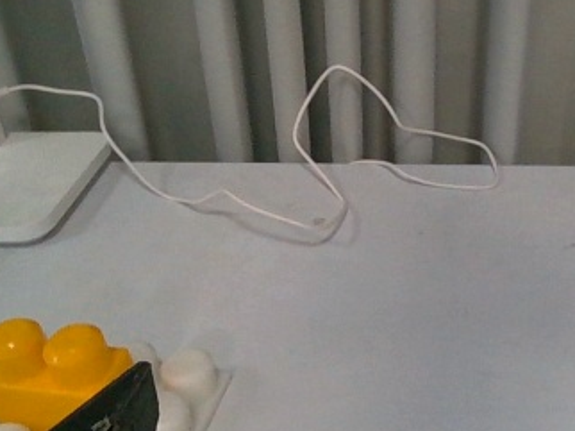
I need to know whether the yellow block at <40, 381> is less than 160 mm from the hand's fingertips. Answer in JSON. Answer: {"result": false}
